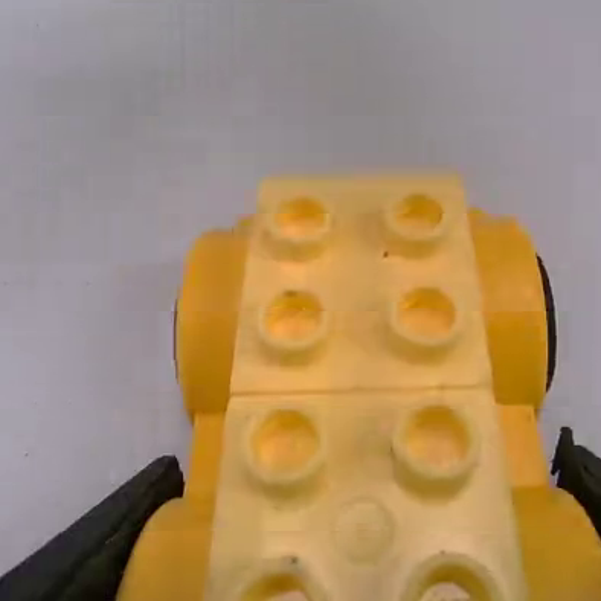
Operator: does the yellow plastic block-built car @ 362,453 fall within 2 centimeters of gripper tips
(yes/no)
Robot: no
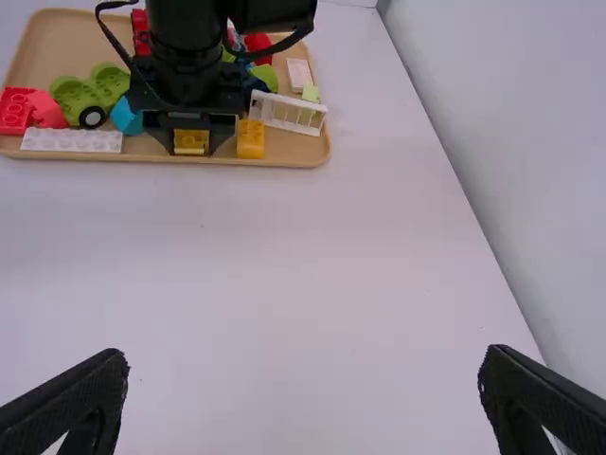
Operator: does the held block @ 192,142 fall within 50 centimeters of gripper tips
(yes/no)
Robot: yes
